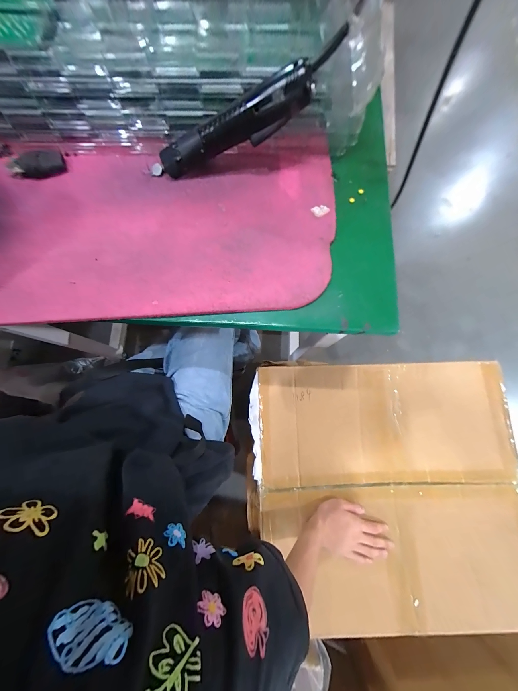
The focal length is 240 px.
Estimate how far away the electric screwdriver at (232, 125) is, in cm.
29.1
